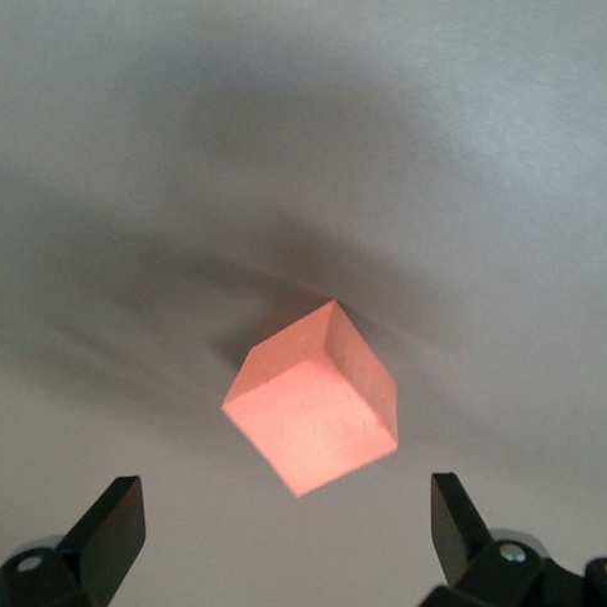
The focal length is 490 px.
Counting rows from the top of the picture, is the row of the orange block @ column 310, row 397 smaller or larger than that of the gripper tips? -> The row number is smaller for the orange block @ column 310, row 397.
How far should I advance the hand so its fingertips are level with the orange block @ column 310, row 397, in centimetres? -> Roughly 4.7 centimetres ahead of the tips.
